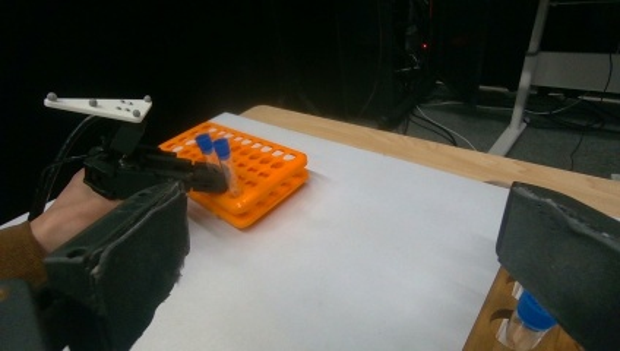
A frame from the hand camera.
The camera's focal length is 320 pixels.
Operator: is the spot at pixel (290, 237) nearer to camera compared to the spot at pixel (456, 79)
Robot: yes
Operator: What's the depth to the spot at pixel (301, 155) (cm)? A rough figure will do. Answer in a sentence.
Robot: It's about 41 centimetres away.
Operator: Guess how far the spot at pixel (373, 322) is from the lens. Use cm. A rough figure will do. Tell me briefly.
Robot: 27 centimetres, roughly.
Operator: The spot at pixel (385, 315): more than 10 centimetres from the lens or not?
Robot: yes
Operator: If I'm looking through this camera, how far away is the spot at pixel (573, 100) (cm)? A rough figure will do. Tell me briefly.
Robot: Approximately 167 centimetres.
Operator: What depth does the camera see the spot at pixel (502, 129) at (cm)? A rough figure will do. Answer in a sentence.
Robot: The camera is 162 centimetres from the spot at pixel (502, 129).
